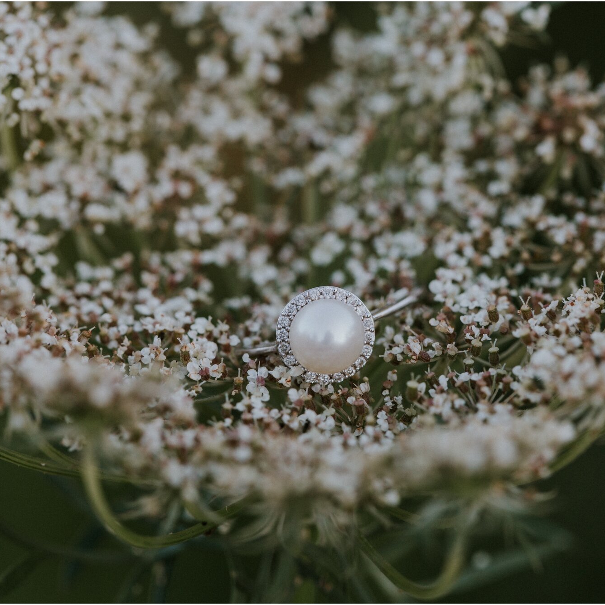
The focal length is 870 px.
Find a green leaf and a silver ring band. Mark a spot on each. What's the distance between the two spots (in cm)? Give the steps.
Green leaf: at (12, 534), depth ≈ 8.2 cm
Silver ring band: at (374, 315), depth ≈ 8.8 cm
Difference in the image plane ≈ 4.0 cm
Depth difference = 8.8 - 8.2 = 0.6 cm
Straight-line distance = √(difference in the image plane² + depth difference²) = √(4.0² + 0.6²) = 4.0 cm
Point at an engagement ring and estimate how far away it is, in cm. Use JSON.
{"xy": [328, 333], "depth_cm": 8.1}
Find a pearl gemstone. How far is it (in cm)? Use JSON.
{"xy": [326, 336], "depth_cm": 8.1}
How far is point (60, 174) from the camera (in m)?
0.101
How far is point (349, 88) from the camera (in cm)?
11.9
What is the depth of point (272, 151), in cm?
11.3
